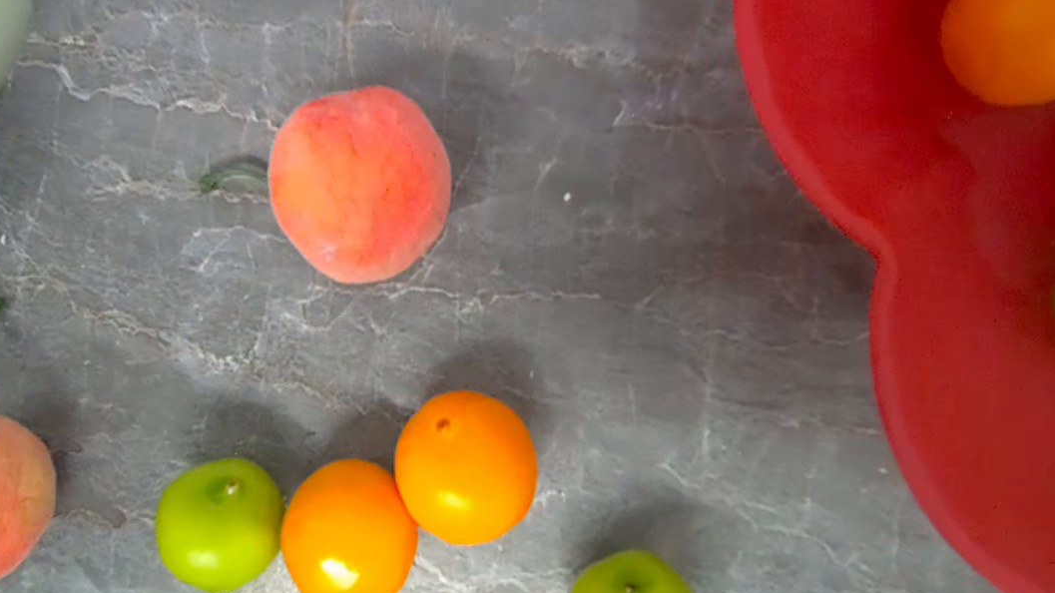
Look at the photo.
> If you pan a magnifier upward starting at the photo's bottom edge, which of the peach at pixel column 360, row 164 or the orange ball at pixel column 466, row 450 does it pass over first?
the orange ball
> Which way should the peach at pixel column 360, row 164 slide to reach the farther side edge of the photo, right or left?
right
